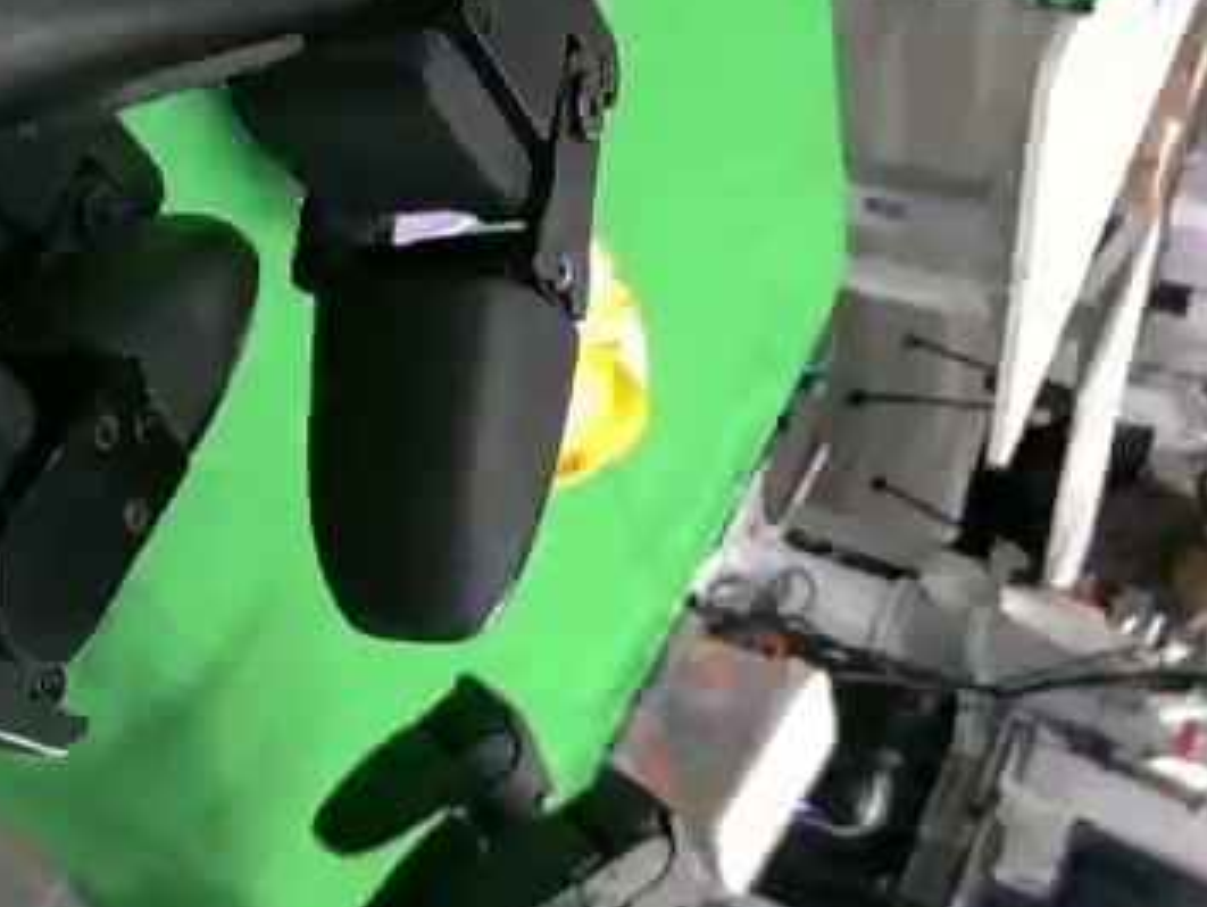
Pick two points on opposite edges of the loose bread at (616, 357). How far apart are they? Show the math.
Real size ≈ 8.3 cm
Edge pixels: (597, 472), (629, 283)
Apparent size = √((629 − 597)² + (472 − 283)²) = 192 px
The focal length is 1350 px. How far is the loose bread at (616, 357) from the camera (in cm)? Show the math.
Distance from the camera = focal length × real size ÷ apparent size = 1350 × 8.3 ÷ 192 = 58.4 cm
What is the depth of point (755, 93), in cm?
71.9
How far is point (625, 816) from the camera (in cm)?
33.8
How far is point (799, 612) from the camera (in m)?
2.06
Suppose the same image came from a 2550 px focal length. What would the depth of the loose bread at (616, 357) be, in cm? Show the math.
Distance from the camera = focal length × real size ÷ apparent size = 2550 × 8.3 ÷ 192 = 110.2 cm
